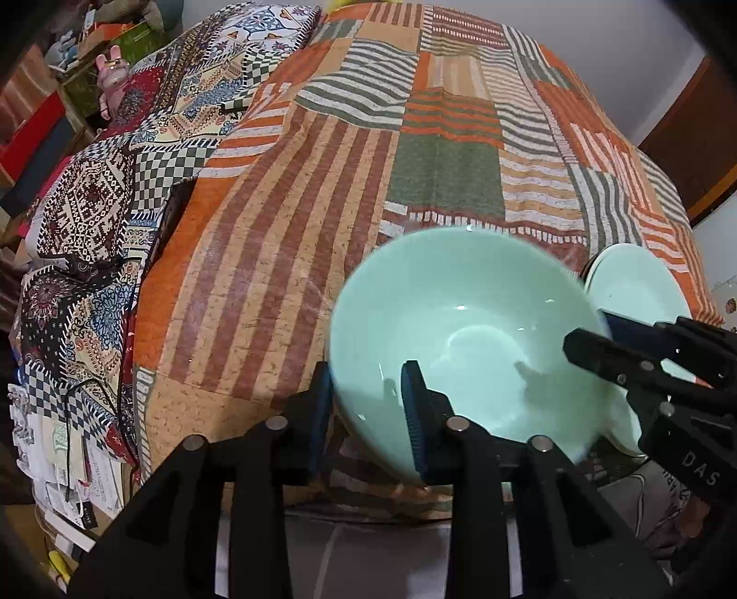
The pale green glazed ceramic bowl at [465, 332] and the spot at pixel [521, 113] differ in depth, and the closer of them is the pale green glazed ceramic bowl at [465, 332].
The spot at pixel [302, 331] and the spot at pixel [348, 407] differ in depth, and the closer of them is the spot at pixel [348, 407].
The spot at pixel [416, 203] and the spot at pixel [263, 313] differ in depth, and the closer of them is the spot at pixel [263, 313].
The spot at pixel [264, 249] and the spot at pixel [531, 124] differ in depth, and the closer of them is the spot at pixel [264, 249].
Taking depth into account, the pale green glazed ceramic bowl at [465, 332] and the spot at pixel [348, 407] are 86 mm apart.
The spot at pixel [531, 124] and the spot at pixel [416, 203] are 225 mm apart.
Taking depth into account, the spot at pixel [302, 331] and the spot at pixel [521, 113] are 380 mm apart.
